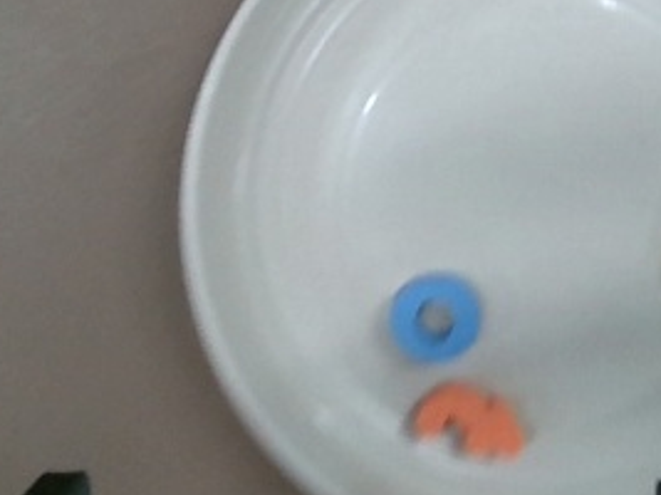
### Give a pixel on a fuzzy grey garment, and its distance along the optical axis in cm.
not in this picture

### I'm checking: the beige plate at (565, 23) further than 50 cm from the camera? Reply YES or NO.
NO

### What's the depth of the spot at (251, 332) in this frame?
26.2 cm

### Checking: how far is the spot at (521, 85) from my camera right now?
26.1 cm

